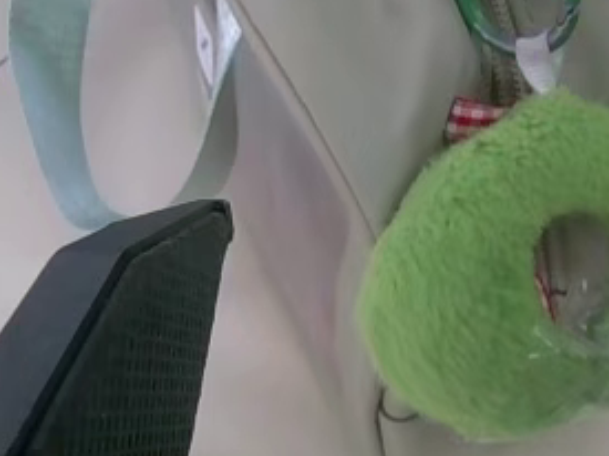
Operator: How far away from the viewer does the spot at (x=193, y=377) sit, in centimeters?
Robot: 9.3 cm
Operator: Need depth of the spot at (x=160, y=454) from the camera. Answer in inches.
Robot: 3.3 in
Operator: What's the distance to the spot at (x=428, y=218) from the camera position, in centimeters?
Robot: 13.7 cm
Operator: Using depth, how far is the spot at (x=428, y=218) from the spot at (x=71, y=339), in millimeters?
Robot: 77 mm
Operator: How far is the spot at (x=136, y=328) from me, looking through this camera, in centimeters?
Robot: 7.9 cm
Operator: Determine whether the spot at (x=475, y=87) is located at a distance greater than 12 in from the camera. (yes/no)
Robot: no
